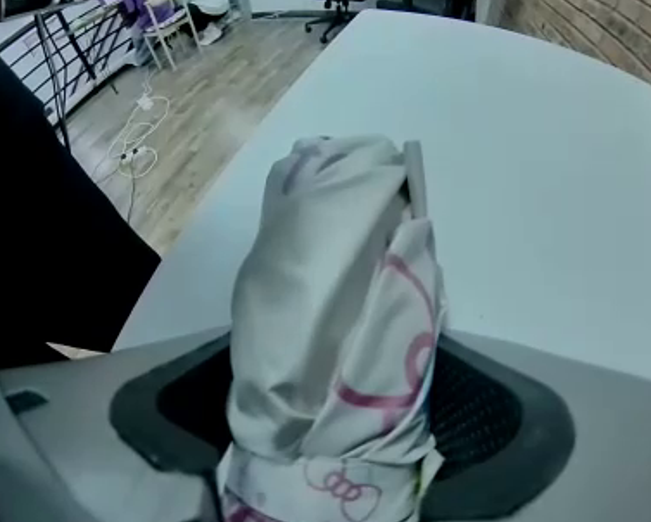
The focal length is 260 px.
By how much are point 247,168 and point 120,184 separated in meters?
1.447

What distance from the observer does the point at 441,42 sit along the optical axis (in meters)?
0.243

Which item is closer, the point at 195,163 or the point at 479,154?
the point at 479,154

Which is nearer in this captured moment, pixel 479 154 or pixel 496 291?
pixel 496 291

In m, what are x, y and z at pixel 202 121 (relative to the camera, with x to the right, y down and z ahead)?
(-0.713, -0.751, 1.257)

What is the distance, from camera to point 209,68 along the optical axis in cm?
149.9

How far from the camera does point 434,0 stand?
36.23 inches

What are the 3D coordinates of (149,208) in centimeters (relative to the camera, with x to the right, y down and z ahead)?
(-81.8, -20.7, 107.1)

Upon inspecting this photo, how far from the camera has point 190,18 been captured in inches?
55.15

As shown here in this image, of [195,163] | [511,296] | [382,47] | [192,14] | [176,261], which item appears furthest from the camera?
[192,14]

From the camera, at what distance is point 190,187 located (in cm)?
108.8

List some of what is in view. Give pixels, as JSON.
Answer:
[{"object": "folded umbrella", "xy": [332, 318]}, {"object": "thin strap", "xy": [327, 505]}]

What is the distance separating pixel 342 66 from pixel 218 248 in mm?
232

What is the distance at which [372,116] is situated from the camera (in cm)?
19.4

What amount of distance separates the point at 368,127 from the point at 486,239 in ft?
0.410

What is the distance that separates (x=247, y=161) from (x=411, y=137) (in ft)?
0.429

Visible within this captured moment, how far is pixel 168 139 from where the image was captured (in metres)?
1.233

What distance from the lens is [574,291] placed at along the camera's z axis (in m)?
0.119
